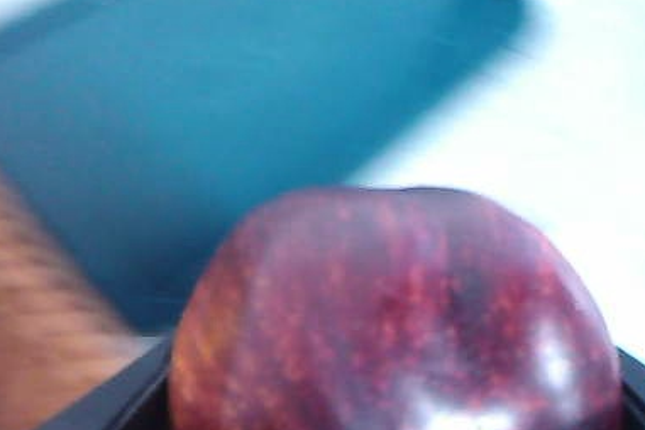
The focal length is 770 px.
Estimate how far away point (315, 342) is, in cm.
8.9
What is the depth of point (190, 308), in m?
0.103
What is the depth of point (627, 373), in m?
0.104
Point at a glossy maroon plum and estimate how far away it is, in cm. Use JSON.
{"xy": [396, 374], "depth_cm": 8.7}
